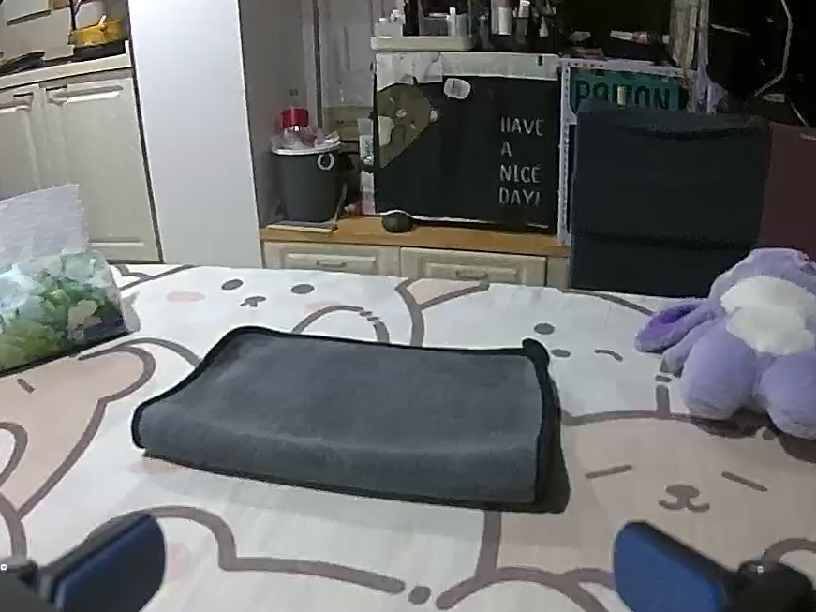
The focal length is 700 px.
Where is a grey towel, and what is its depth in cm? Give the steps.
Location: (462, 427)
Edges: (140, 406), (557, 426)
Size in pixels = sqrt((557 - 140)**2 + (426 - 406)**2) = 417 px
Actual size ~ 30.6 cm
Depth = focal length * actual size / size in pixels = 700 * 30.6 / 417 = 51.4 cm
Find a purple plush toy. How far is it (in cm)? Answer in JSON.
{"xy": [778, 338], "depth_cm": 48.3}
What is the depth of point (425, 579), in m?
0.392
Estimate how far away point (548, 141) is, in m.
2.074
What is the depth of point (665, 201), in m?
1.204
